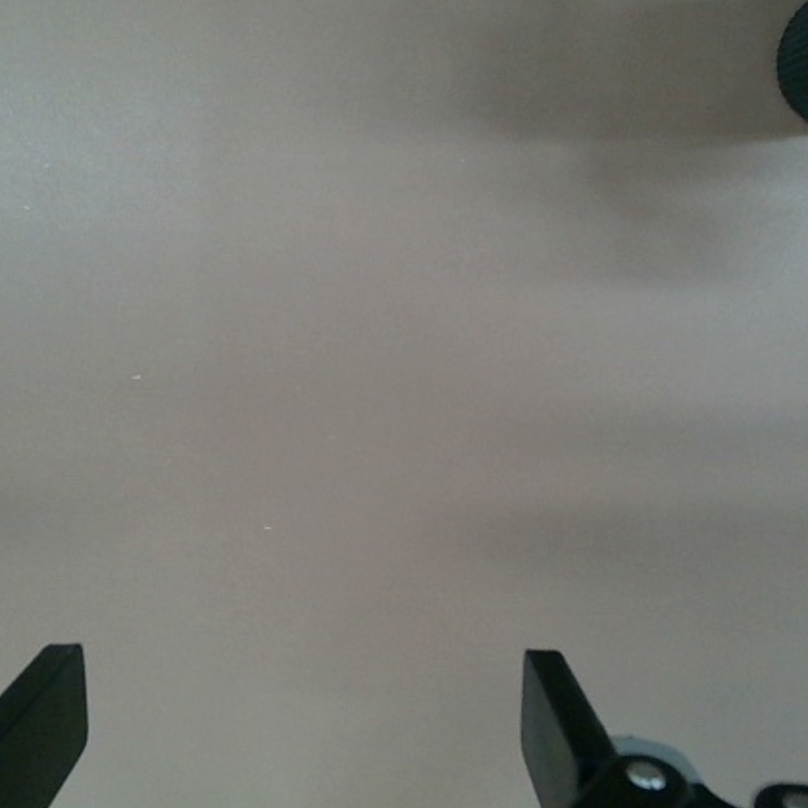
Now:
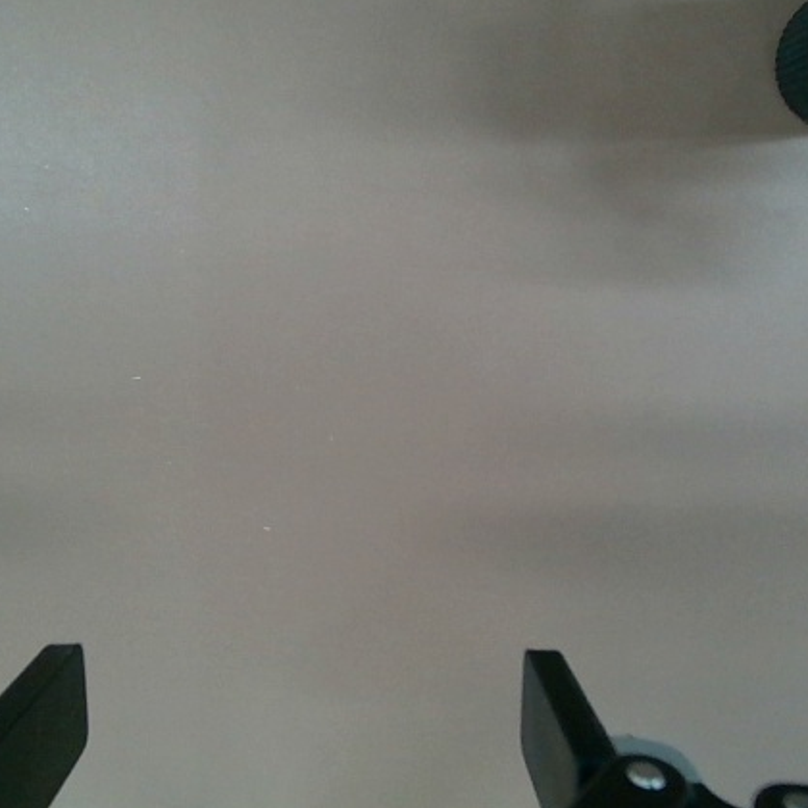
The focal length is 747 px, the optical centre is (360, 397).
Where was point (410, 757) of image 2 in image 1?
[410, 756]
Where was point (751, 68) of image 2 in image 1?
[752, 67]
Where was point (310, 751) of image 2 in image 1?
[310, 750]
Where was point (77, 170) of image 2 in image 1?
[78, 168]
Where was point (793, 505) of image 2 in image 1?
[794, 504]
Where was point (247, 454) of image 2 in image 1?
[247, 453]
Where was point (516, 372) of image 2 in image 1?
[517, 371]
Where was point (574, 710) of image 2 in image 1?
on the gripper
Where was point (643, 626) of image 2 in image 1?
[644, 625]
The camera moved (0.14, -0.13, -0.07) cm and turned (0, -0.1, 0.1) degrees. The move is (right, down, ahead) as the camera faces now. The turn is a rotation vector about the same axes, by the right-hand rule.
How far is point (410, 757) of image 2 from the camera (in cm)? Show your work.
Match in image 1: (410, 756)
Lens distortion: small
Corrected for the turn = (410, 756) rotated by (0, 0.1, -0.1) degrees = (412, 756)
Disparity in x = 412 - 410 = 2 px, too small to triangulate
Estimated depth ≈ 62.2 cm
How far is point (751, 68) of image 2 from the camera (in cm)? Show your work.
Match in image 1: (752, 67)
Lens distortion: small
Corrected for the turn = (752, 67) rotated by (0, 0.1, -0.1) degrees = (753, 66)
Disparity in x = 753 - 751 = 2 px, too small to triangulate
Estimated depth ≈ 51.1 cm
